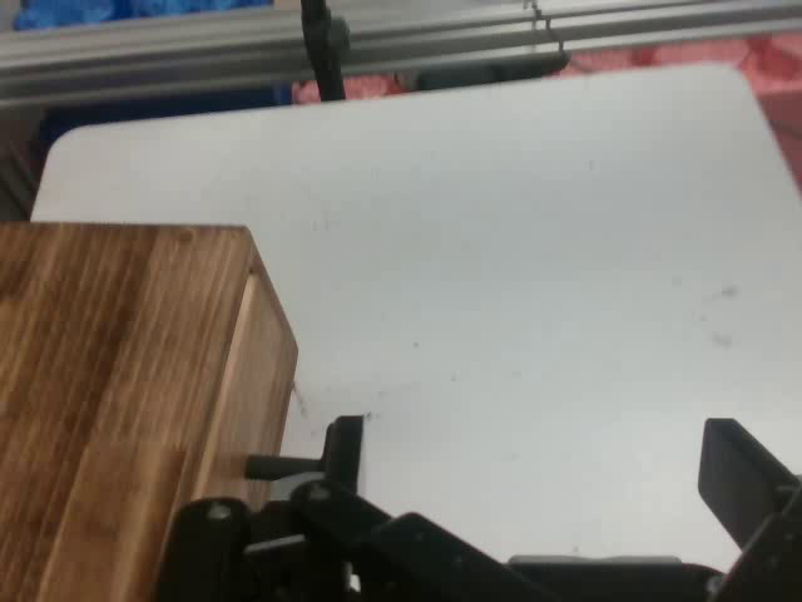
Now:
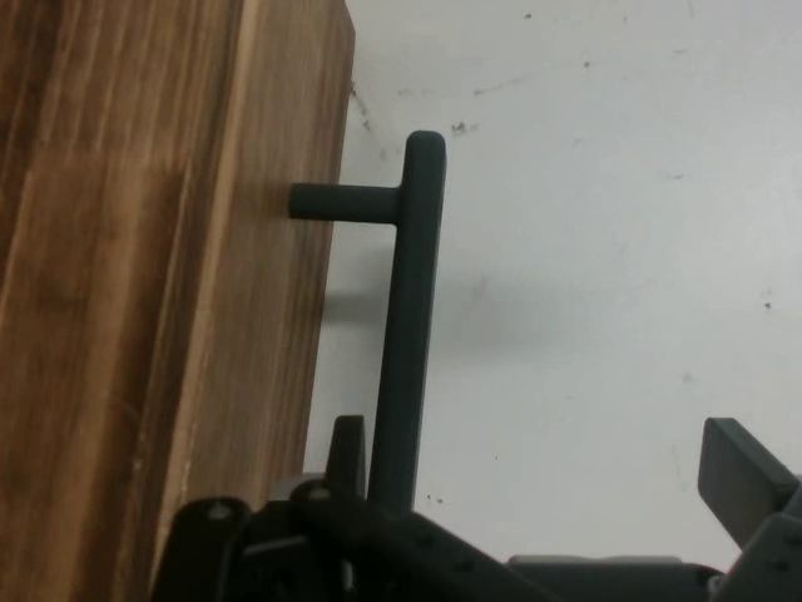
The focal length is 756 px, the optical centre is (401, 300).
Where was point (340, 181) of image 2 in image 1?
[281, 452]
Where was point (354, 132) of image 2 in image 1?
[293, 416]
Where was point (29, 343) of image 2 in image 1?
[76, 558]
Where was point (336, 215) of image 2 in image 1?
[277, 477]
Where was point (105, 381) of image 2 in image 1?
[124, 584]
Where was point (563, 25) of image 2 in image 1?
[438, 350]
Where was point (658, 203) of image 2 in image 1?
[500, 473]
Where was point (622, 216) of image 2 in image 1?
[476, 481]
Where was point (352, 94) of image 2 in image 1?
[294, 390]
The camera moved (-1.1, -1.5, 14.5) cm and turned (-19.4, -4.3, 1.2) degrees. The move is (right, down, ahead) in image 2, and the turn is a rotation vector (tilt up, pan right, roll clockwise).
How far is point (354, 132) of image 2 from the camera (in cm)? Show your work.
Same point in image 1: (293, 416)
Lens distortion: small
Without the rotation = (293, 416) rotated by (19.4, 4.3, -1.2) degrees = (350, 159)
Shift in y = 159 - 132 = 27 px
Pixels from centre = 159 - 300 = -141 px
Depth = (focal length * move down - pixels from centre * move ahead) / shift = (756 * (-1.5) - (-141) * 14.5) / 27 = (-1134 - (-2044.5)) / 27 = 910.5 / 27 = 33.7 cm
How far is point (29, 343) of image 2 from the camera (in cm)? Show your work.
Same point in image 1: (76, 558)
Lens distortion: small
Without the rotation = (76, 558) rotated by (19.4, 4.3, -1.2) degrees = (159, 295)
Shift in x = 159 - 29 = 130 px
Pixels from centre = 159 - 401 = -242 px
Depth = (focal length * move right - pixels from centre * move ahead) / shift = (756 * (-1.1) - (-242) * 14.5) / 130 = (-831.6 - (-3509)) / 130 = 2677.4 / 130 = 20.6 cm
